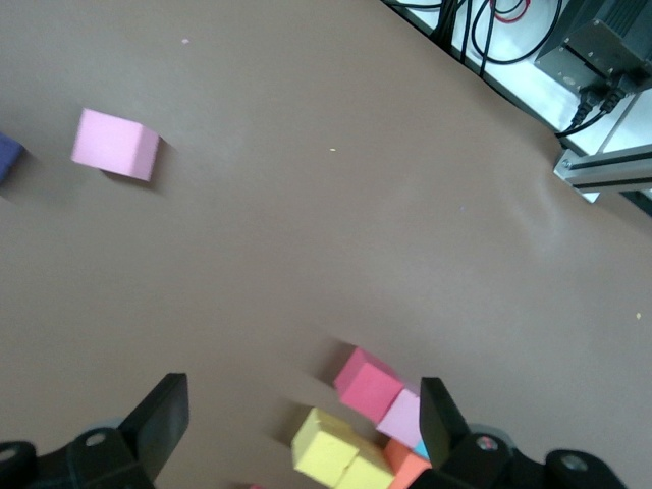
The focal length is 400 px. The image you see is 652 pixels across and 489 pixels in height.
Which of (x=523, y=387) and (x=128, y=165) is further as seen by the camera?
(x=523, y=387)

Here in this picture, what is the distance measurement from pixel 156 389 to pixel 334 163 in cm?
42.9

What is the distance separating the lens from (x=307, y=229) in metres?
0.528

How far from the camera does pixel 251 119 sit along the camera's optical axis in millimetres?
507

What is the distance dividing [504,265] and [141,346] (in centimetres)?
51.2

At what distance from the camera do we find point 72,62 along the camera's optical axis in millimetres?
476

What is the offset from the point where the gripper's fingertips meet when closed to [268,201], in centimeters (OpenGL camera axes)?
(-6.9, 12.5, -35.4)

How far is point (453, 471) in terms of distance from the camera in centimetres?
9.1

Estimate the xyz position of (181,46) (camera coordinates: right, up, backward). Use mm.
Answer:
(-184, 253, -490)

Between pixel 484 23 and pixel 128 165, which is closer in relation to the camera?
pixel 128 165

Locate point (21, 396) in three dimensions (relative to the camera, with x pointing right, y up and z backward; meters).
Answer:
(-0.391, -0.189, -0.499)

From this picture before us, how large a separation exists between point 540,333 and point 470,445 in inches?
21.91

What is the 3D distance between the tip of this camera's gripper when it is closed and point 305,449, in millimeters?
383

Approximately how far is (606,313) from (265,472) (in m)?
0.556

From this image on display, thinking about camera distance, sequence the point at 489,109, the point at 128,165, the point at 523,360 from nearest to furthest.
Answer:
1. the point at 128,165
2. the point at 489,109
3. the point at 523,360

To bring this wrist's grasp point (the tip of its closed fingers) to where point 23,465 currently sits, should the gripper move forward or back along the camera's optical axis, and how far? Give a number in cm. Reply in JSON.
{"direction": "back", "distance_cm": 6.8}

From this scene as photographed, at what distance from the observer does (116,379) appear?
51.2 centimetres

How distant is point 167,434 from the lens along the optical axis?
132 millimetres

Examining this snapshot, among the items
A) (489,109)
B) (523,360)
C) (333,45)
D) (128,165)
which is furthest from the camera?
(523,360)

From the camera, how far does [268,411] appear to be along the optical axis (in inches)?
21.31

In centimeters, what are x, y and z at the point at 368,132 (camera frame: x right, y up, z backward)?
(5.2, 15.5, -52.8)

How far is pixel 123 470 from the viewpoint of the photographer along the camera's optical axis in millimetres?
86

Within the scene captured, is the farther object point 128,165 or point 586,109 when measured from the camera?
point 586,109

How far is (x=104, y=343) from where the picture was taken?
19.92 inches

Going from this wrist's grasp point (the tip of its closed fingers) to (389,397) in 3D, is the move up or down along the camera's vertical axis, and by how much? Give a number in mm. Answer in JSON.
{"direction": "down", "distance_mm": 126}

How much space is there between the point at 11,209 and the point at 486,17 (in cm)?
66.3

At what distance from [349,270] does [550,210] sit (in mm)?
307
